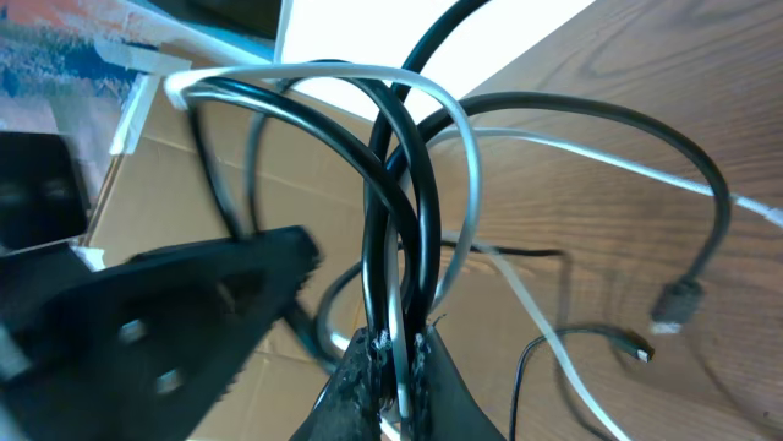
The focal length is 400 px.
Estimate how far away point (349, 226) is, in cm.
97.3
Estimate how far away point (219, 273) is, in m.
0.14
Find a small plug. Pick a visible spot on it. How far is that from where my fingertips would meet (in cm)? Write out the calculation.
Where the fingertips would meet: pixel (387, 364), depth ≈ 9.5 cm
Small plug: pixel (675, 308), depth ≈ 28.7 cm
Ahead = object depth - fingertip depth = 28.7 - 9.5 = 19.2 cm
Right of the fingertips ≈ 21.0 cm
Down from the fingertips ≈ 3.1 cm
Straight-line distance = sqrt(ahead^2 + right^2 + down^2) = sqrt(19.2^2 + 21.0^2 + 3.1^2) = 28.6 cm
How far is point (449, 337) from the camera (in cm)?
55.4
